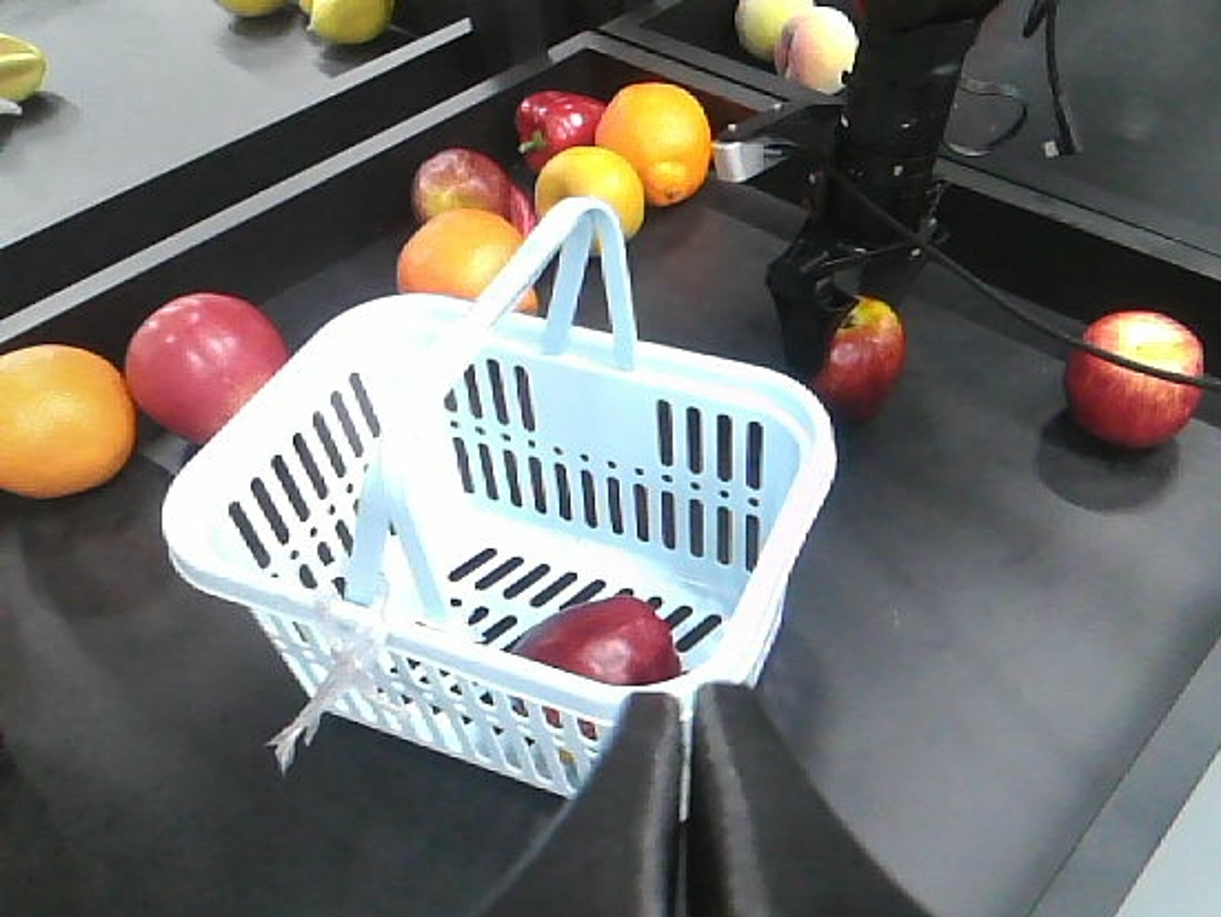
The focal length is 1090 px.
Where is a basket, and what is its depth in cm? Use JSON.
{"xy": [456, 471], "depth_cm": 64.6}
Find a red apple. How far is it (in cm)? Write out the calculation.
Pixel: (860, 371)
Opposite edges: (836, 416), (891, 307)
Span in pixels = √((891 − 836)² + (416 − 307)²) = 122 px
Physical span ≈ 7.5 cm
Distance from the camera = focal length × physical span ÷ span in pixels = 1090 × 7.5 ÷ 122 = 67.0 cm
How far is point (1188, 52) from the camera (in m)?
1.033
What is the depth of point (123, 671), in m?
0.605
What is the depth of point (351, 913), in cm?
50.7
